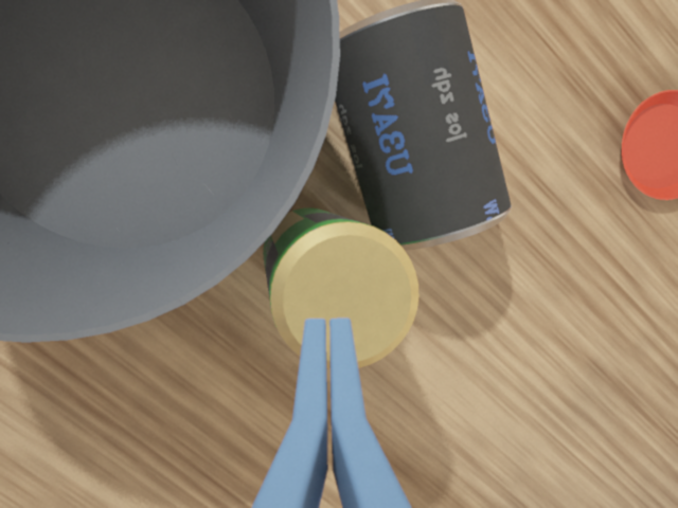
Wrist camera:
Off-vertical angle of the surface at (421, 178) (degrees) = 66
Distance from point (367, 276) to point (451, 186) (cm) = 8.6
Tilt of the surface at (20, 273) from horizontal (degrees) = 83
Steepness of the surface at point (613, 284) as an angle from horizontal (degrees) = 0
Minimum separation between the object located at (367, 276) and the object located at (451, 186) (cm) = 0.8
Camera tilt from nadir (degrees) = 12
